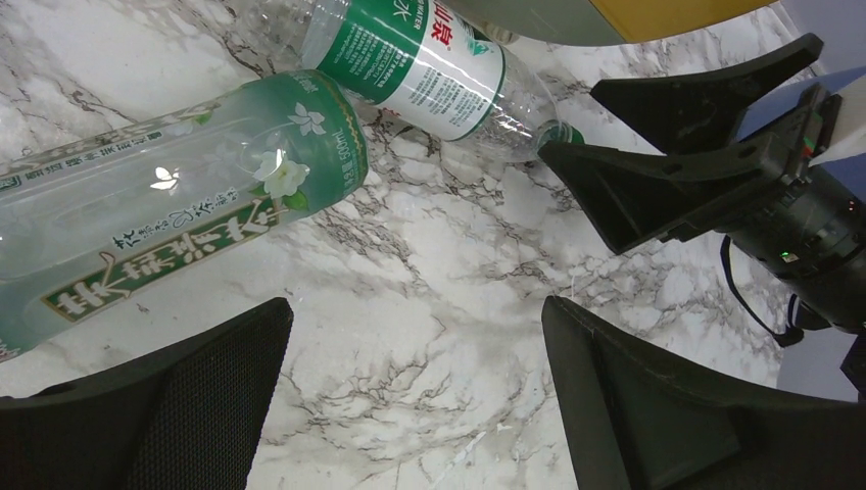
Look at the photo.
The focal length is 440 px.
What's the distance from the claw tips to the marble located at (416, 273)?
Approx. 14.9 centimetres.
